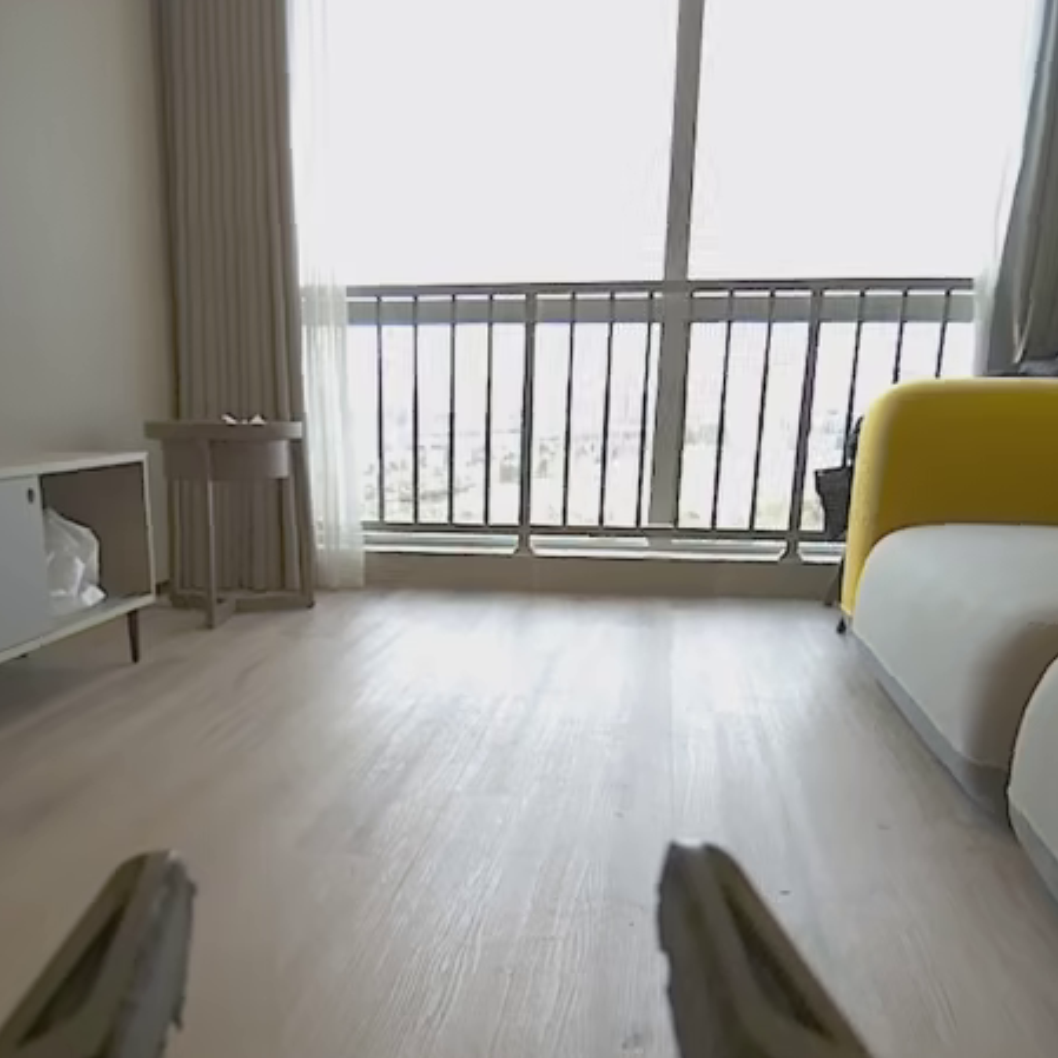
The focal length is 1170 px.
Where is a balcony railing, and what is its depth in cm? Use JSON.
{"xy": [599, 408], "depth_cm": 353.0}
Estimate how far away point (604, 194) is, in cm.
335.5
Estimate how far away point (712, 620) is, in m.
3.080
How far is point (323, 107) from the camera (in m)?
3.284
